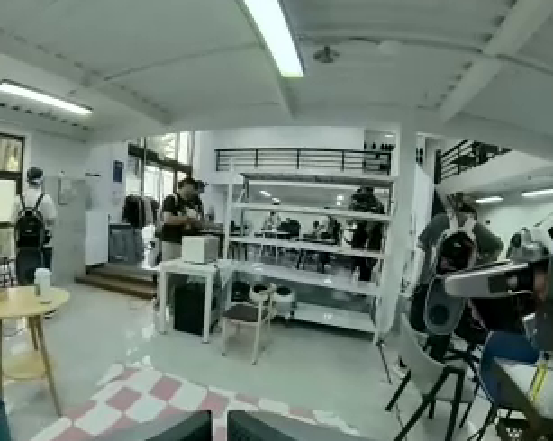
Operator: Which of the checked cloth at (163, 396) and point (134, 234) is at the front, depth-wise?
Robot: Weighing the checked cloth at (163, 396) against point (134, 234) for camera distance, the nearer is the checked cloth at (163, 396).
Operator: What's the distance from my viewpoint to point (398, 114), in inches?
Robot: Relative to the camera, point (398, 114) sits at a depth of 157.8 in.
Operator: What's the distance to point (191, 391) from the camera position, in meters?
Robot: Seen from the camera, point (191, 391) lies at a depth of 0.611 m.
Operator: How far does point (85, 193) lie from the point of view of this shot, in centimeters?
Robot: The camera sees point (85, 193) at a depth of 468.0 cm.
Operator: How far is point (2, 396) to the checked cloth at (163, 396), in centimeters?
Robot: Between point (2, 396) and the checked cloth at (163, 396), the distance is 160.0 cm.
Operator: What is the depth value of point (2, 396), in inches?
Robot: Point (2, 396) has a depth from the camera of 37.5 in.
